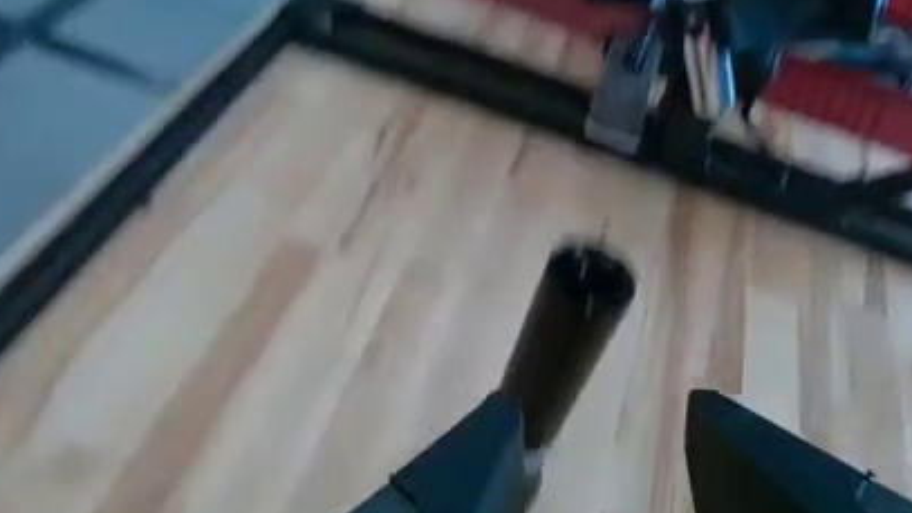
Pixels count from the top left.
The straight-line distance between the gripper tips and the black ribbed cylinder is 6.8 inches.
